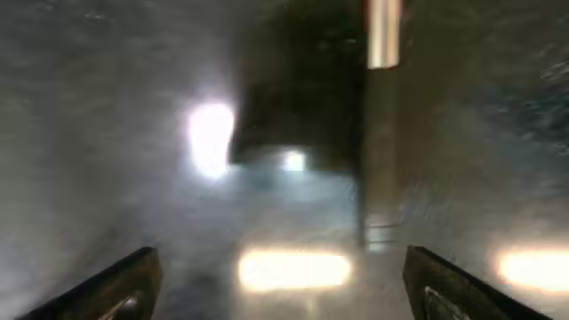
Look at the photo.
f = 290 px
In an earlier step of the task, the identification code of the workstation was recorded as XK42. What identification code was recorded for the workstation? The identification code recorded for the workstation was XK42.
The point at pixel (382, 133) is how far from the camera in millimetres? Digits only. 165
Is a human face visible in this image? No, there is no human face visible in this image.
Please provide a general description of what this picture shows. The picture is a blurred view of a dark, glossy surface with several bright patches of light, a dark blocky shape and a narrow vertical strip near the upper centre, and two dark gripper fingers at the lower edge.
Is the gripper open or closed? The gripper is open.
